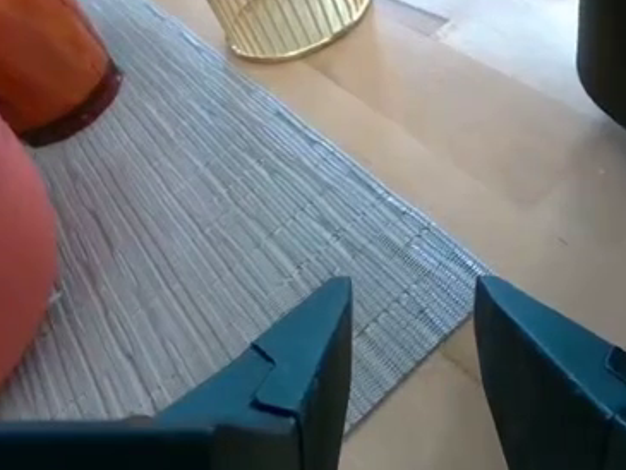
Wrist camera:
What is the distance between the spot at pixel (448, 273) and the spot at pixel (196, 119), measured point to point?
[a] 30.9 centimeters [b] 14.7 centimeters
b
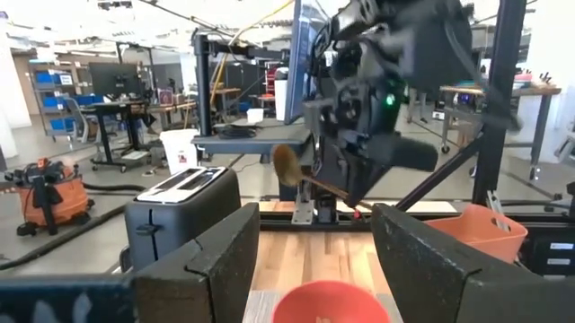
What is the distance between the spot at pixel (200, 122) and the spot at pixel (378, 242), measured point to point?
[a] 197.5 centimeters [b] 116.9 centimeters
b
